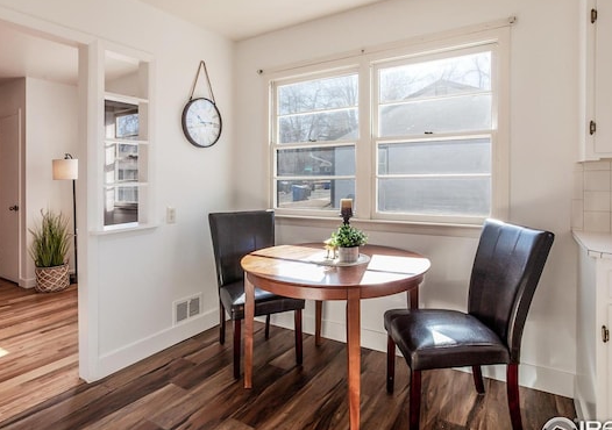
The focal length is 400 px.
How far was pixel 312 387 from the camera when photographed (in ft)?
7.47

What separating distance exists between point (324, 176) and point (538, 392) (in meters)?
1.96

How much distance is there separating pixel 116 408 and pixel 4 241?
3985mm

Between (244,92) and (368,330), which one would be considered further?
(244,92)

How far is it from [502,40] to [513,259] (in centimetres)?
132

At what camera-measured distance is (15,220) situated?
473 cm

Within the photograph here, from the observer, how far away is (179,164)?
9.72ft

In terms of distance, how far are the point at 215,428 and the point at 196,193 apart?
176 centimetres

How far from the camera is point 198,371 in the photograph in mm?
2489

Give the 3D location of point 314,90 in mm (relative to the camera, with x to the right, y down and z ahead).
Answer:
(69, -967, 3109)

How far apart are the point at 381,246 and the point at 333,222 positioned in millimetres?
430

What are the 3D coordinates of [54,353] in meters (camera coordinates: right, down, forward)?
(-1.76, 0.97, 2.77)

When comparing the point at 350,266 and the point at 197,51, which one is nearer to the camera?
the point at 350,266

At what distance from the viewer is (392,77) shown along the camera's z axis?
2.75 m

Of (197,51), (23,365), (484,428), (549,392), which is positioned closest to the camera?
(484,428)

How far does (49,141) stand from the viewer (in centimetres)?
475

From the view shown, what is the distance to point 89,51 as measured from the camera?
237 cm

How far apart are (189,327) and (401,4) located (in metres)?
2.75

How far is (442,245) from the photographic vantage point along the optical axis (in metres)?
2.53

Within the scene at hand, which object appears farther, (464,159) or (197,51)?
(197,51)

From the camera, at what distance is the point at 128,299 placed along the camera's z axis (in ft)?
8.60

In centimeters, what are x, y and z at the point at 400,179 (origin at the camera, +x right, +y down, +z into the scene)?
(66, -24, 274)

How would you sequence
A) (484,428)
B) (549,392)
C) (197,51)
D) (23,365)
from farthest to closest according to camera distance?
(197,51), (23,365), (549,392), (484,428)
